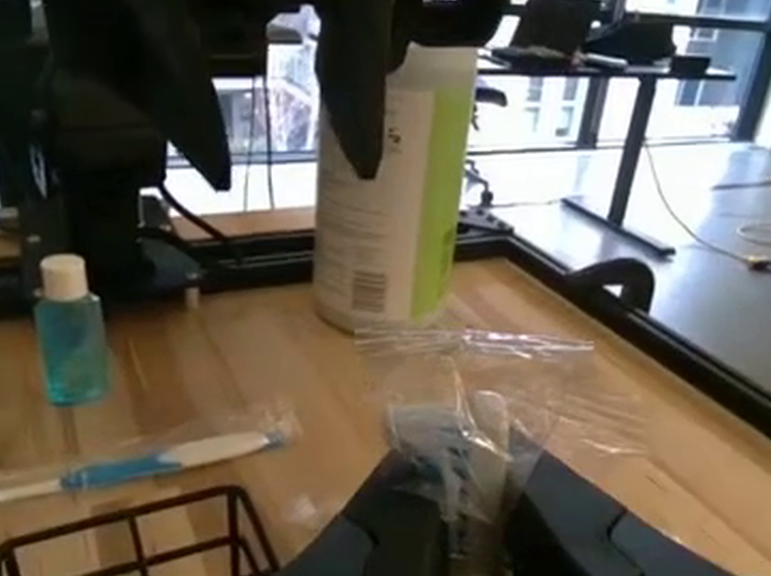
1. Could you tell me how long the small blue bottle at (69, 312) is in the real world?
About 92 millimetres.
2. open gripper how much for the small blue bottle at (69, 312)?
About 37 millimetres.
3. Which is nearer to us in this shot, the small blue bottle at (69, 312) or the white container at (391, 214)?
The small blue bottle.
